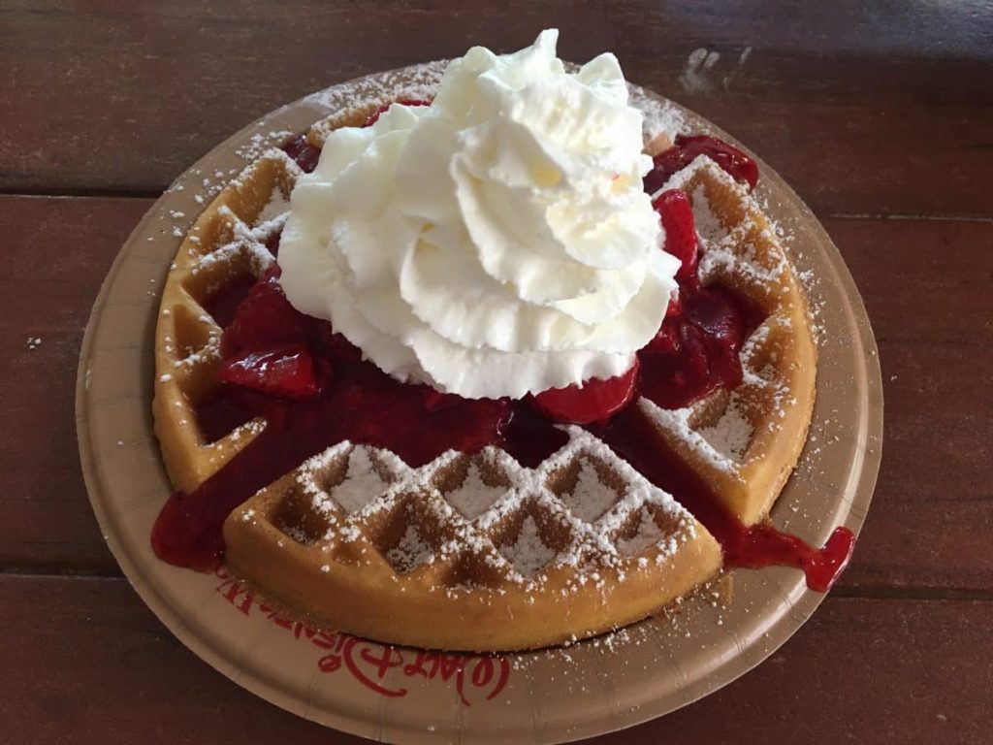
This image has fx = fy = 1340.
Give an estimate of the distance between the surface at <943, 214> and the whipped cream swirl at pixel <488, 230>. Give it in cm. Leave out the unit. -> 22.2
Tell me: the surface at <943, 214> or the whipped cream swirl, which is nearer the camera? -> whipped cream swirl
Given the surface at <437, 164> and the surface at <912, 367>, return the one closer to the camera. -> surface at <437, 164>
I need the actual distance from the waffle at pixel <487, 502> to the surface at <437, 164>, not the on-screen one. Give it in cm. Leave out the unit. -> 9.5
distance from camera to the waffle at pixel <487, 502>, in cm? Leave out the unit. -> 37.8
At what distance from the camera does the surface at <907, 560> appear, in cm? Leave out the unit. -> 41.0
What is the direct line distance between the surface at <907, 560> and the surface at <912, 367>, in cm? Leave out the unit. -> 7.4
